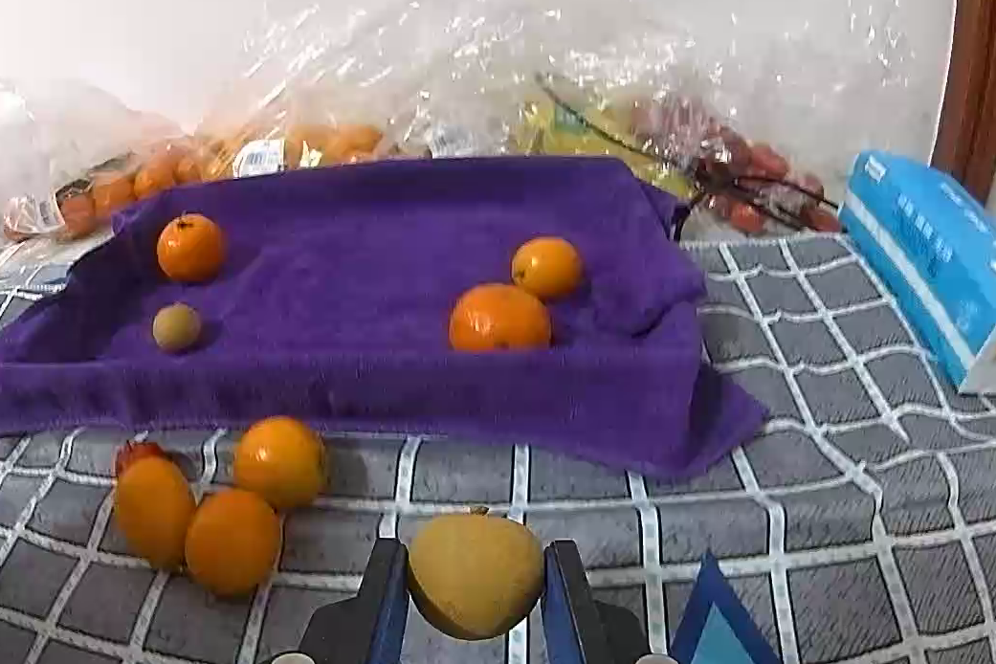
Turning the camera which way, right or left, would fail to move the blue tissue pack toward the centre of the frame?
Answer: left
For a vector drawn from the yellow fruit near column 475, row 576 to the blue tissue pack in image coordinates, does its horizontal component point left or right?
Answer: right
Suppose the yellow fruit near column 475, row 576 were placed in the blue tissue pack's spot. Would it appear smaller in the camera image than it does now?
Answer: yes
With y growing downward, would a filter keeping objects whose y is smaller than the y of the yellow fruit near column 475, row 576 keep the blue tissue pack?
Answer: yes
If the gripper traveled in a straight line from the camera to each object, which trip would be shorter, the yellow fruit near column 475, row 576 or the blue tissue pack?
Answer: the yellow fruit
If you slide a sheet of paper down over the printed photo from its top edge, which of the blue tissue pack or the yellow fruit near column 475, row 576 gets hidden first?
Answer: the blue tissue pack
